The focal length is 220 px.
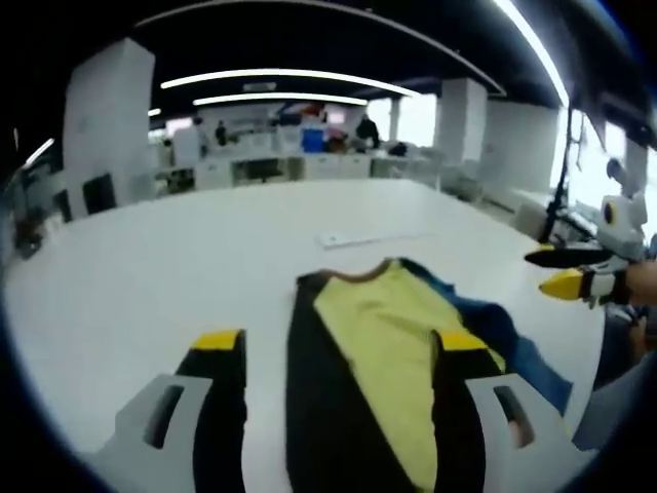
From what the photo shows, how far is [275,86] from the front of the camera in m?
5.042

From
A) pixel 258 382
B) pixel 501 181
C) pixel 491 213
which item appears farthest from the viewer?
pixel 501 181

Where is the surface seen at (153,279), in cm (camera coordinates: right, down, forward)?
(-34.4, 7.6, 29.6)

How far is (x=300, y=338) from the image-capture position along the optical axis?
23.7cm

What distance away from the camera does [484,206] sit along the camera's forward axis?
11.658ft

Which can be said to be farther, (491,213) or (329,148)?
(491,213)

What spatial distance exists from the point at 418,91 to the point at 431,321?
6.706m

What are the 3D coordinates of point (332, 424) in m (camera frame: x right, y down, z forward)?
(-0.004, 0.165, 0.142)

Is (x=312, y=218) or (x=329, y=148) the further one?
(x=329, y=148)

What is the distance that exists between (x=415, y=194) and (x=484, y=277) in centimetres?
58.8

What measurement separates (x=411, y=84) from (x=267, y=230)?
5.939 m

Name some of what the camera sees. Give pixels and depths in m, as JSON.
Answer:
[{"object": "long white strip", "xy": [349, 238], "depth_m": 0.493}, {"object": "white table", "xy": [154, 267], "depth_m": 0.328}]

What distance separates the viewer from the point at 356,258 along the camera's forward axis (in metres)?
0.424

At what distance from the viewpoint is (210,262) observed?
0.370m

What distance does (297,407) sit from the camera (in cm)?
15.9

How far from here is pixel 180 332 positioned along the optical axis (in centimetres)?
21.8

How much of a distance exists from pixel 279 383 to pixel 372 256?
303 millimetres

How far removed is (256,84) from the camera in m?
4.689
